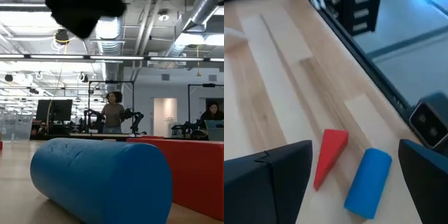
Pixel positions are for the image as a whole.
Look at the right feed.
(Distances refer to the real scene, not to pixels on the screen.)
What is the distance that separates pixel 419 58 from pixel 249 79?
134.0cm

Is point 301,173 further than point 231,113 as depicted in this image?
No

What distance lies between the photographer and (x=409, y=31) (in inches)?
61.47

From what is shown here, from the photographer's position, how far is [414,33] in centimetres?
154.1

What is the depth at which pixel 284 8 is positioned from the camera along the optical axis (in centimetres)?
40.6

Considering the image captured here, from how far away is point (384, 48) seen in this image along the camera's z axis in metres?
1.446

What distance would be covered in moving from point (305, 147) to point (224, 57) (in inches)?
12.03

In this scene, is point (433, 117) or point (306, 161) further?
point (433, 117)

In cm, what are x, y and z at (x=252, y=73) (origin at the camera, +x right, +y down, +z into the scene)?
(-12.7, -5.8, 30.6)

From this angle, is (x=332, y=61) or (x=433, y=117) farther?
(x=332, y=61)

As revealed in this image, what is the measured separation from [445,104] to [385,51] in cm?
132.7

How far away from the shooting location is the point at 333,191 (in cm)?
20.8

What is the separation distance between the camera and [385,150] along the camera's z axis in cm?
23.4

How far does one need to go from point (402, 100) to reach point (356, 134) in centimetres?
8.1

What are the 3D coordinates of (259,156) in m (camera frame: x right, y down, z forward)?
(-0.028, 0.016, 0.073)

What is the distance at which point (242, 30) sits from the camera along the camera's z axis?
14.46 inches

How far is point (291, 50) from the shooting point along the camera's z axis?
1.100 feet
